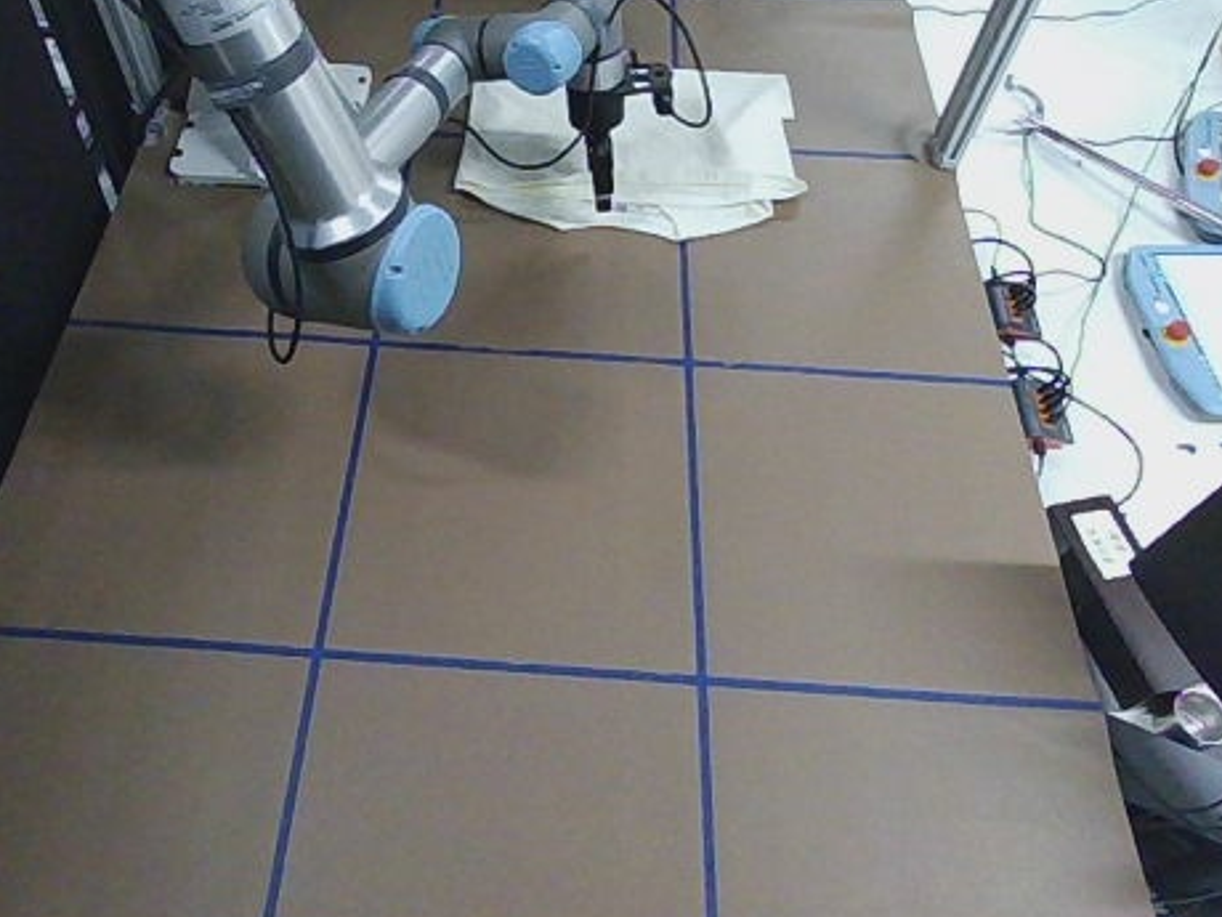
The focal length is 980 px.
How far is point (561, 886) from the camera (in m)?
0.90
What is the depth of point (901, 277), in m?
1.31
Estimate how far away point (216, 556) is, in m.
1.08
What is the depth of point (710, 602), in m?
1.05
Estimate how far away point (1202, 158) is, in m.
1.54
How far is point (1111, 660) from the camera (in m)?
1.10
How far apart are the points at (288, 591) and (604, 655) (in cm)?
34.4
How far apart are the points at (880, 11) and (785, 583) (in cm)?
106.9
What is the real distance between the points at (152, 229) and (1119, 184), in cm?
148.3
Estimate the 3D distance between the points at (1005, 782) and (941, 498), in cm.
30.8
